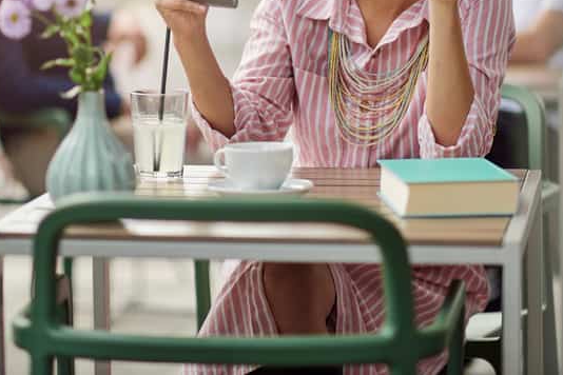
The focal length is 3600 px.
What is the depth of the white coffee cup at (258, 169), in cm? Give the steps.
Edges: (214, 160), (293, 160)
Real size ≈ 10.5 cm
Apparent size = 293 − 214 = 79 px
Depth = focal length × real size ÷ apparent size = 3600 × 10.5 ÷ 79 = 478.5 cm
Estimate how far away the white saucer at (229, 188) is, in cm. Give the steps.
Edges: (207, 185), (313, 185)
Real size ≈ 14.1 cm
Apparent size = 313 − 207 = 106 px
Depth = focal length × real size ÷ apparent size = 3600 × 14.1 ÷ 106 = 478.9 cm
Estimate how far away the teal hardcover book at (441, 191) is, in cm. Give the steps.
Edges: (379, 188), (520, 188)
Real size ≈ 18.3 cm
Apparent size = 520 − 379 = 141 px
Depth = focal length × real size ÷ apparent size = 3600 × 18.3 ÷ 141 = 467.2 cm
